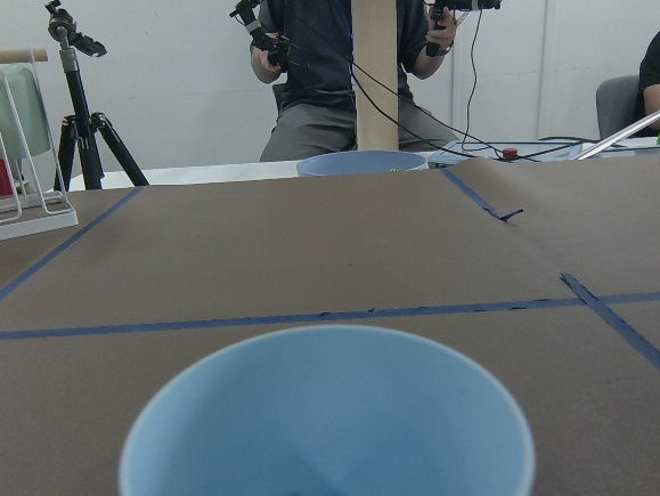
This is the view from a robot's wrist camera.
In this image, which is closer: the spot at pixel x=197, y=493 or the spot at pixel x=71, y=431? the spot at pixel x=197, y=493
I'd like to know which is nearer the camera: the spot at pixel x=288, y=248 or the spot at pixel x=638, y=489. The nearer one is the spot at pixel x=638, y=489.
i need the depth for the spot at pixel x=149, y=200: Maybe 63.1 centimeters.
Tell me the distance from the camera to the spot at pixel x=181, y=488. It's 11.5 centimeters away.
